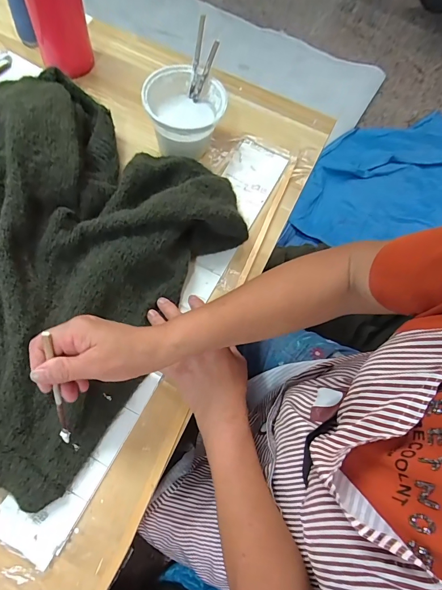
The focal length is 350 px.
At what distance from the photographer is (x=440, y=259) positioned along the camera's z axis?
30.6 centimetres

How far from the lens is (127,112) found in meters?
0.604

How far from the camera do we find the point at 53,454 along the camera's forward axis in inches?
13.14

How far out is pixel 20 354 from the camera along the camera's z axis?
0.363m

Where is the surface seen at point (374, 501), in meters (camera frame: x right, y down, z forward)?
(0.097, 0.135, 0.214)

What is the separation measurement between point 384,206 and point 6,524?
162.5 centimetres

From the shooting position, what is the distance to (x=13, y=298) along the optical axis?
0.382 metres

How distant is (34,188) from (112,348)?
9.93 inches

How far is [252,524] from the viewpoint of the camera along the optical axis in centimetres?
30.5

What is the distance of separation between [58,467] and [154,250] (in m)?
0.271

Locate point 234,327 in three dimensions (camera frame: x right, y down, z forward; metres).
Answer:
(0.011, 0.040, 0.366)

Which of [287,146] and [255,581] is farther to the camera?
[287,146]

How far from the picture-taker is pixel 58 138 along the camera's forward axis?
469 millimetres

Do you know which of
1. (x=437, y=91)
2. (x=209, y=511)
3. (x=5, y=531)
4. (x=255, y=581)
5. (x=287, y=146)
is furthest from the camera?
(x=437, y=91)

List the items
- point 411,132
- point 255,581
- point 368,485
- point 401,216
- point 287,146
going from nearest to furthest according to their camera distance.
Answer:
point 368,485, point 255,581, point 287,146, point 401,216, point 411,132

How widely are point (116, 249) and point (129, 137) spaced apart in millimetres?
234

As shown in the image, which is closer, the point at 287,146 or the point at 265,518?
the point at 265,518

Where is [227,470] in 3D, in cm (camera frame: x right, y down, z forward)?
(0.5, 18.7, 33.9)

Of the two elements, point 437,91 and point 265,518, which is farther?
point 437,91

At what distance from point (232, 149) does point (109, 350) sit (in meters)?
0.410

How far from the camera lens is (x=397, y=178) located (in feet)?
5.438

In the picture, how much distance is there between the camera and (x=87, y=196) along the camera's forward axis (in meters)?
0.474

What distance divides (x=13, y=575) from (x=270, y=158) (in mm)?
633
